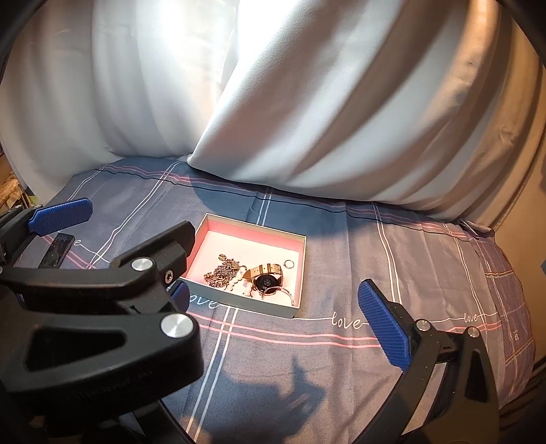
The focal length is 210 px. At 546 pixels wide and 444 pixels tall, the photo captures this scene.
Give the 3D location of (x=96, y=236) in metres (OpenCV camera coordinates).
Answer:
(-0.415, 0.037, 0.367)

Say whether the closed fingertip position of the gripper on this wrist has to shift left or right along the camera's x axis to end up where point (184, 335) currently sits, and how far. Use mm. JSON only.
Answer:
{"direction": "left", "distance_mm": 22}

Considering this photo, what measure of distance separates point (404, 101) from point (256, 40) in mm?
281

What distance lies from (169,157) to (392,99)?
2.139ft

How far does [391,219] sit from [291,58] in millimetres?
493

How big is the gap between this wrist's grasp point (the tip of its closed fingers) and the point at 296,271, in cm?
27.9

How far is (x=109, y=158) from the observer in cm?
58.8

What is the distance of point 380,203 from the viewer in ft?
1.874

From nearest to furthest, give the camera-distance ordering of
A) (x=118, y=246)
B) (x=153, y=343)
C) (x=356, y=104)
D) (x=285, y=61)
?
(x=153, y=343) → (x=285, y=61) → (x=356, y=104) → (x=118, y=246)

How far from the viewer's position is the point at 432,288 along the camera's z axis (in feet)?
1.203

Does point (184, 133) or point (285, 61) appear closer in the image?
point (285, 61)

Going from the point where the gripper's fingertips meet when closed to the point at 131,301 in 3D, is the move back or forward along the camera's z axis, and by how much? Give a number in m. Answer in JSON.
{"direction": "back", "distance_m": 0.082}

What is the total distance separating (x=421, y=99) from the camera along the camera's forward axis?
0.865 feet

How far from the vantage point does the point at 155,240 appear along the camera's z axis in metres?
0.075

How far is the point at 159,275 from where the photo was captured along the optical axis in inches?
2.52

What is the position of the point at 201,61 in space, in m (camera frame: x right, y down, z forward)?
(-0.151, -0.344, 0.339)

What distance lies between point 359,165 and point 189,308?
0.412 meters

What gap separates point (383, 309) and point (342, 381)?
253mm

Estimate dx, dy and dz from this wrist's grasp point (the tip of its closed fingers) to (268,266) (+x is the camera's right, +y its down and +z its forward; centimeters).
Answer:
(-0.6, 3.6, 20.0)

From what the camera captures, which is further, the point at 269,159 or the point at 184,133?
the point at 184,133

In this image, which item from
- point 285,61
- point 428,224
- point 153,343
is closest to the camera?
point 153,343

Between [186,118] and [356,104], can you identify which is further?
[186,118]

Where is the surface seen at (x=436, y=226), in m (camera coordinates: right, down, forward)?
(0.534, 0.019, 0.526)

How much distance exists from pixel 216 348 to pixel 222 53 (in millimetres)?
559

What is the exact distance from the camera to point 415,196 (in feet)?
1.579

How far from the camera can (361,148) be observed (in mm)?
367

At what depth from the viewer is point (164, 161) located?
609 millimetres
